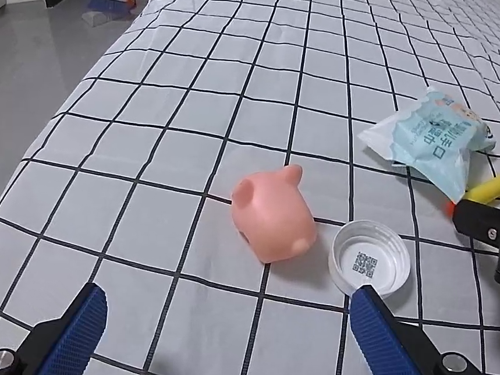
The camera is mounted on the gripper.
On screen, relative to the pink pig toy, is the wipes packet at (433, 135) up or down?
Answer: up
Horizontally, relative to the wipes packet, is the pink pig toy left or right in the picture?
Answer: left
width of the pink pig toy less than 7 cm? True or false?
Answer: true
